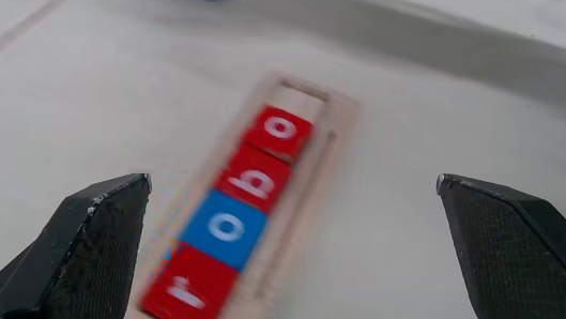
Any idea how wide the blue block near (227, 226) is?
About 1.2in
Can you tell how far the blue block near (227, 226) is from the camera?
About 7.6in
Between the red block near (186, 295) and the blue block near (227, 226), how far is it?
About 1.4in
